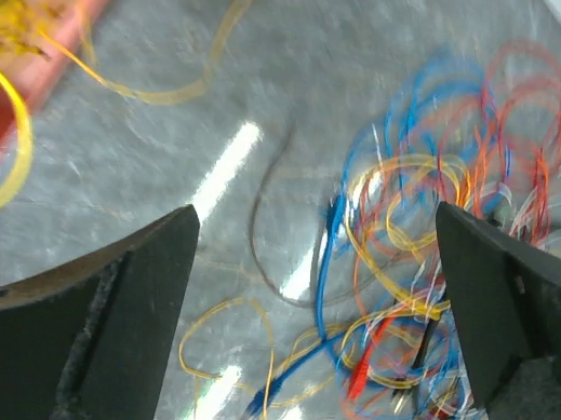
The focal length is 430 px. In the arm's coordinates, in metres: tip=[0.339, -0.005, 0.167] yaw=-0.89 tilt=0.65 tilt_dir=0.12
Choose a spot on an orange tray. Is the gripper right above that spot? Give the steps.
Orange tray: pixel (35, 73)
Spot straight below the gripper: (231, 118)
Offset right in the picture ≈ -0.107 m
Offset up in the picture ≈ 0.036 m
Picture right, in the arm's axes = (cos(yaw), sin(yaw)) = (cos(-0.89), sin(-0.89)) = (0.629, -0.777)
Picture up, in the arm's axes = (-sin(yaw), cos(yaw)) = (0.777, 0.629)
Move = offset right · picture right + offset up · picture up = -0.107 · (0.629, -0.777) + 0.036 · (0.777, 0.629) = (-0.039, 0.106) m
New position = tip + move = (0.339, -0.005) + (-0.039, 0.106) = (0.300, 0.101) m
Length of the move = √((-0.039)² + 0.106²) = 0.113 m
Lined up (within 0.02 m)? 0.113 ≥ 0.02, so no
